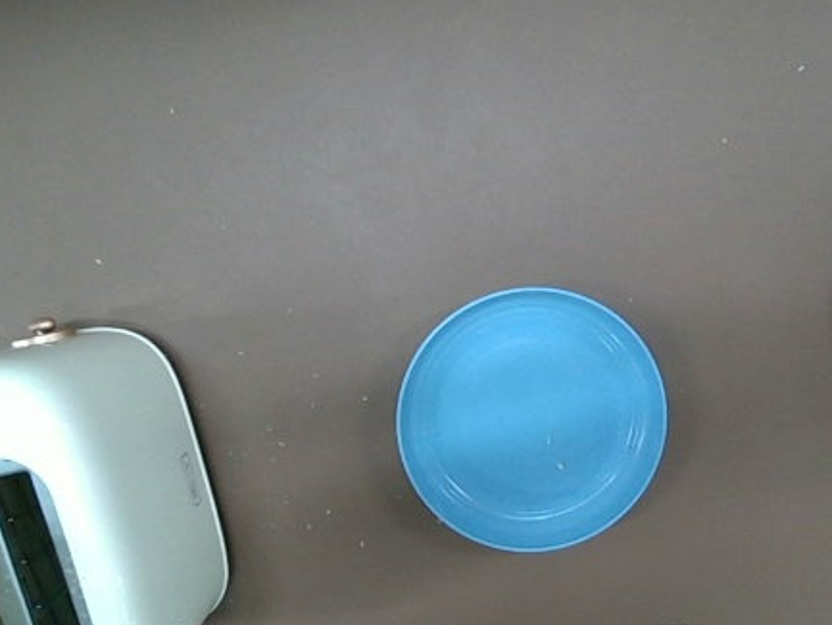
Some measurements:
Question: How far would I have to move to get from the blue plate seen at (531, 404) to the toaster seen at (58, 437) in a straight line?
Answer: 31.0 cm

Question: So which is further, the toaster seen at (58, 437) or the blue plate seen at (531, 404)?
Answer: the blue plate

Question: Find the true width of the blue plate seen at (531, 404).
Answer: 19.8 cm

